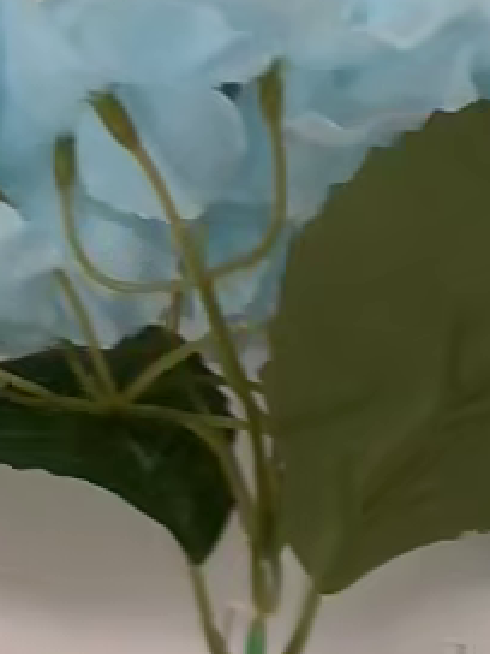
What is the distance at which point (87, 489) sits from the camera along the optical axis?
23.0 cm

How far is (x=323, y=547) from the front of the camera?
16.2 centimetres

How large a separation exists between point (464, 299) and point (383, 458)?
31mm

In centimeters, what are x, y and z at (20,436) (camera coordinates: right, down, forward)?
(-3.8, 1.8, 16.9)

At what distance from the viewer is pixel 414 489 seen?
16.1 cm

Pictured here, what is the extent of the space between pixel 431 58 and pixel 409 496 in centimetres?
7.4

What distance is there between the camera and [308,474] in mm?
158

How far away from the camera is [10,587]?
231mm

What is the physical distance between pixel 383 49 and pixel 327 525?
80mm

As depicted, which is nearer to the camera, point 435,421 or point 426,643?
point 435,421

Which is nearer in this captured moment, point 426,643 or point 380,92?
point 380,92

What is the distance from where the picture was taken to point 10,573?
23.2 cm

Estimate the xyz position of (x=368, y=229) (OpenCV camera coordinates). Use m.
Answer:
(0.019, -0.015, 0.141)

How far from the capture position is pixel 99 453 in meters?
0.170

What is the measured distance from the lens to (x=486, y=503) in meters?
0.164

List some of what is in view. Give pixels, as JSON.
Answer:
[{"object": "blue flower", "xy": [241, 90]}]
